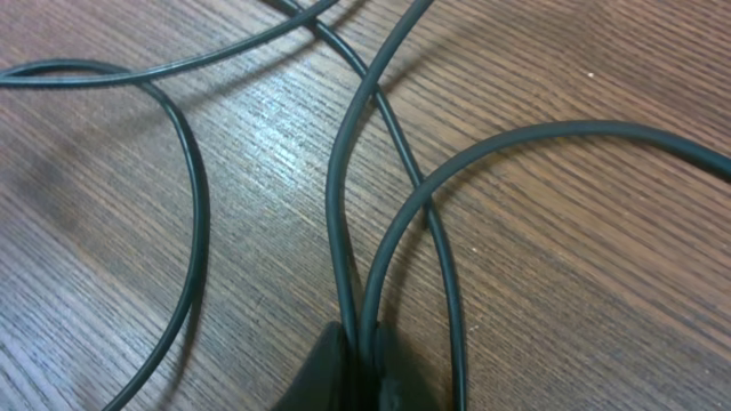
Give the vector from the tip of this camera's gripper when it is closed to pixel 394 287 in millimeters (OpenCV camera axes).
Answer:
(9, -12, 7)

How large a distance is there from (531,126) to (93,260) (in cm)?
14.0

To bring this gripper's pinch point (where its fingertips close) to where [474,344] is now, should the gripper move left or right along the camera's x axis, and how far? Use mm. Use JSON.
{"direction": "right", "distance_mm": 30}

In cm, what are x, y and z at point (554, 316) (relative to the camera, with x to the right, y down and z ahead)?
(5.0, 2.9, 9.5)

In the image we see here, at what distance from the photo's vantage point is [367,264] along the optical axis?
0.104 m

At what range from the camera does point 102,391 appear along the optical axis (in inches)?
4.24

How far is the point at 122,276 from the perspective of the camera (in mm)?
114

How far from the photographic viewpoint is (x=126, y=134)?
4.89 inches

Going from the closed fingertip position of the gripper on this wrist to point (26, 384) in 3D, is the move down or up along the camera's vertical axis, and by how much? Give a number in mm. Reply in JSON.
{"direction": "down", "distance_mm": 19}

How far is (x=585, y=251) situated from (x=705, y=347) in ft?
0.112

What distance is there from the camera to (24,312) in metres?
0.116

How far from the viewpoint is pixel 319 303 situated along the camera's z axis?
0.104 m

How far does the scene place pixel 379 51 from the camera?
0.115m

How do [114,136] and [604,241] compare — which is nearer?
[604,241]

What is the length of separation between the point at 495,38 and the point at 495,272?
0.071 metres

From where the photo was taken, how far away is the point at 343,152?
0.110 meters

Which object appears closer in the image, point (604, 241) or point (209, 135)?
point (604, 241)

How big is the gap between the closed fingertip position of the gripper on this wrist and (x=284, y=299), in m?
0.026

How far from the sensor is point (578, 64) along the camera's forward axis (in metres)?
0.108

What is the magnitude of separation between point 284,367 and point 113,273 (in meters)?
0.062

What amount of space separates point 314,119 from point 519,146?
61 millimetres

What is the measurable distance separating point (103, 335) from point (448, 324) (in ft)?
0.336

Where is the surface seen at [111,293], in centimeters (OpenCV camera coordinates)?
(-7.7, 2.8, 11.3)

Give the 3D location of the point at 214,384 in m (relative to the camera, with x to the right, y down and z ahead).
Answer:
(-0.042, 0.051, 0.104)
